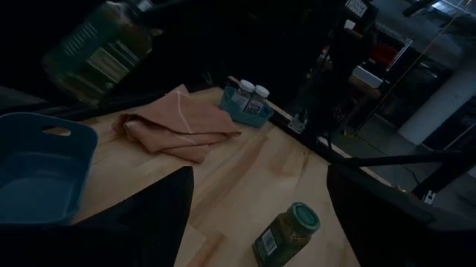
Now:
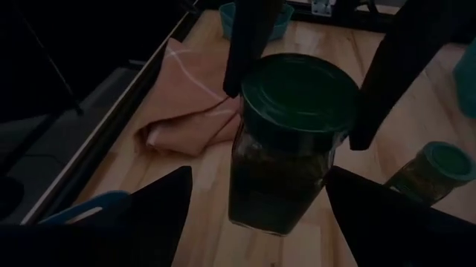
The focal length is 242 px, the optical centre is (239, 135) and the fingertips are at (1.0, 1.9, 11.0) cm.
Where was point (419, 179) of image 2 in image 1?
[285, 224]
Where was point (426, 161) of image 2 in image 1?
[292, 212]
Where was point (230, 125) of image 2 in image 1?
[186, 149]
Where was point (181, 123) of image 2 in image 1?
[155, 128]
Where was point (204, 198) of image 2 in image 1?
[137, 178]
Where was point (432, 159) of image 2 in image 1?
[295, 212]
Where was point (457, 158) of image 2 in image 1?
[310, 215]
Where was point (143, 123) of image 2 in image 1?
[131, 112]
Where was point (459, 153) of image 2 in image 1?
[312, 212]
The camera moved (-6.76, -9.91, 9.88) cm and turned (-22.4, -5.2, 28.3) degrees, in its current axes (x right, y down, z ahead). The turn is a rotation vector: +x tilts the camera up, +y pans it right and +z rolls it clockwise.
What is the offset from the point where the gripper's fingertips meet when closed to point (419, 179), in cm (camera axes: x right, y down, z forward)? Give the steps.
Match in image 1: (285, 224)
Lens distortion: small
With the camera's turn undone = (285, 224) rotated by (22.4, 5.2, -28.3) degrees = (319, 94)
Disparity in x = 319 - 419 = -100 px
Pixels from centre = 319 - 239 = 80 px
Depth = (focal length * move right - pixels from centre * move ahead) / disparity = (242 * (-6.76) - 80 * 9.88) / (-100) = (-1635.92 - 790.4) / (-100) = -2426.32 / (-100) = 24.3 cm
Right of the camera ~ 18.4 cm
Down from the camera ~ 4.4 cm
Offset = (right, down, depth) - fingertips = (18.4, 4.4, 24.3) - (1.0, 1.9, 11.0) = (17.4, 2.5, 13.3) cm
If I closed now, would that point be between the fingertips? no
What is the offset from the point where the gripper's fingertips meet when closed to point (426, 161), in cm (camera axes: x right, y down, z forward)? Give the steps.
Match in image 1: (292, 212)
Lens distortion: small
With the camera's turn undone = (292, 212) rotated by (22.4, 5.2, -28.3) degrees = (321, 80)
Disparity in x = 321 - 426 = -105 px
Pixels from centre = 321 - 239 = 82 px
Depth = (focal length * move right - pixels from centre * move ahead) / disparity = (242 * (-6.76) - 82 * 9.88) / (-105) = (-1635.92 - 810.16) / (-105) = -2446.08 / (-105) = 23.3 cm
Right of the camera ~ 18.3 cm
Down from the camera ~ 2.5 cm
Offset = (right, down, depth) - fingertips = (18.3, 2.5, 23.3) - (1.0, 1.9, 11.0) = (17.3, 0.6, 12.3) cm
If I closed now, would that point be between the fingertips? no
